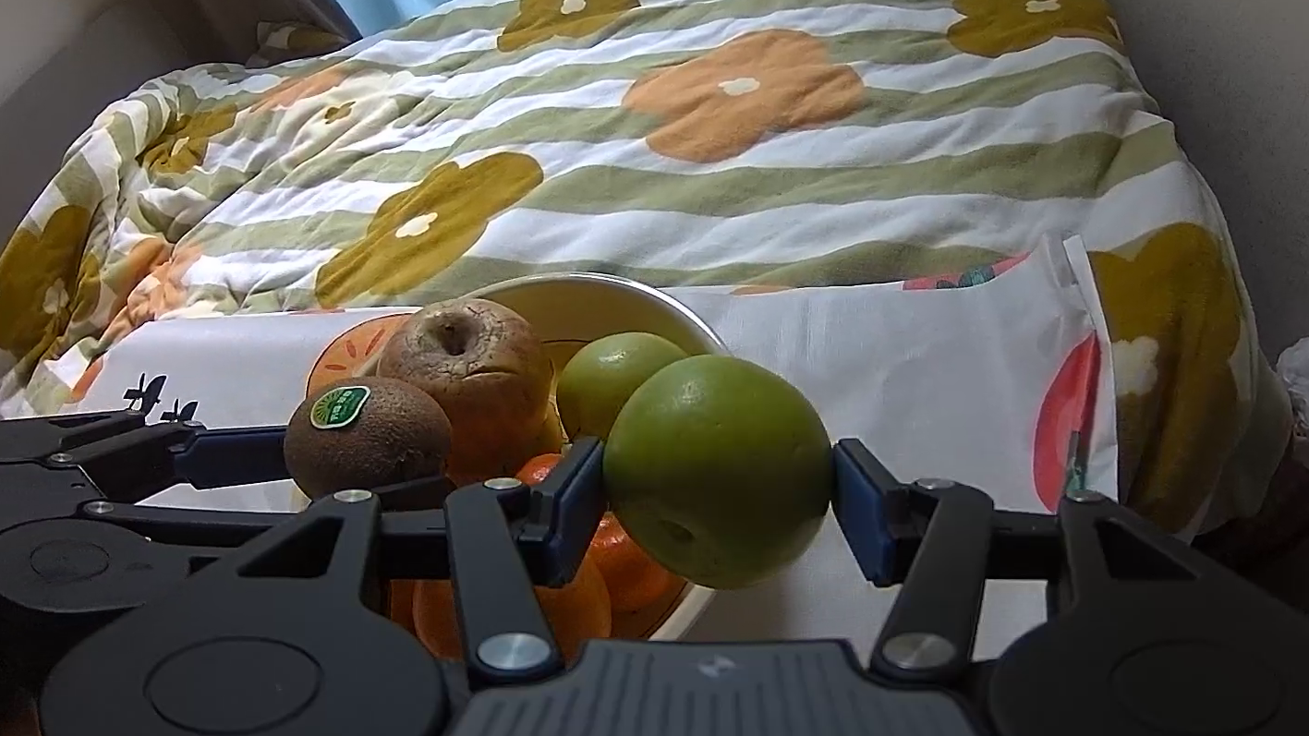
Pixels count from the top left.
(1) Which direction word would guide someone correctly about where the green apple at (716, 464) is relative to the brown kiwi at (368, 431), left or right?
Solution: Right
(2) From the camera's view, the green apple at (716, 464) is not on which side of the brown kiwi at (368, 431): left or right?
Solution: Left
(3) Suppose a cable pulls the green apple at (716, 464) and the brown kiwi at (368, 431) toward the lens at the same speed. Does the brown kiwi at (368, 431) arrive first?
Solution: No
(4) Pulled directly away from the camera, would the green apple at (716, 464) lead the way ahead of the brown kiwi at (368, 431)?
Solution: No
